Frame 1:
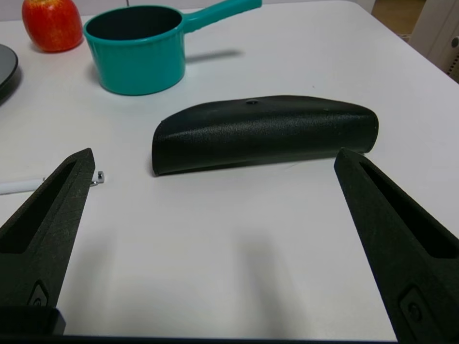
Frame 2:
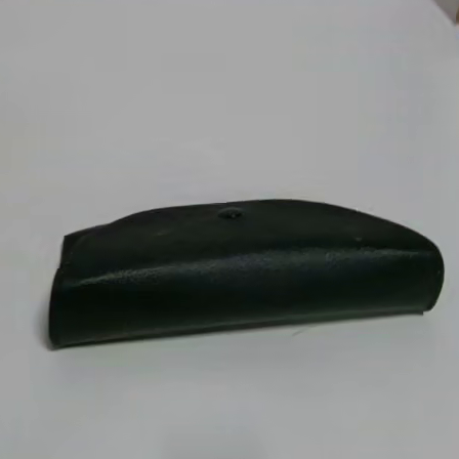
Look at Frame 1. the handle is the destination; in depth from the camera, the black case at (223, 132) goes farther
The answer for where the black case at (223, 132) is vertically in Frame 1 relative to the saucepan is down.
